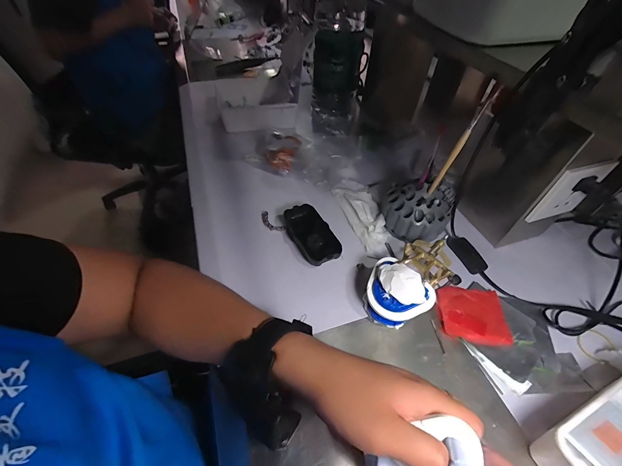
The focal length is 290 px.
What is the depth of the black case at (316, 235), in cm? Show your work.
Edges: (293, 206), (333, 259)
Physical span ≈ 10.1 cm
Apparent span = √((333 − 293)² + (259 − 206)²) = 66 px
Depth = focal length × physical span ÷ apparent span = 290 × 10.1 ÷ 66 = 44.4 cm
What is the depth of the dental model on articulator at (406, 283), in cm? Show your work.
Edges: (364, 308), (449, 259)
Physical span ≈ 12.6 cm
Apparent span = √((449 − 364)² + (308 − 259)²) = 98 px
Depth = focal length × physical span ÷ apparent span = 290 × 12.6 ÷ 98 = 37.3 cm
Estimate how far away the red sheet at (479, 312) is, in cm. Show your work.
Edges: (437, 289), (512, 343)
Physical span ≈ 12.0 cm
Apparent span = √((512 − 437)² + (343 − 289)²) = 92 px
Depth = focal length × physical span ÷ apparent span = 290 × 12.0 ÷ 92 = 37.8 cm
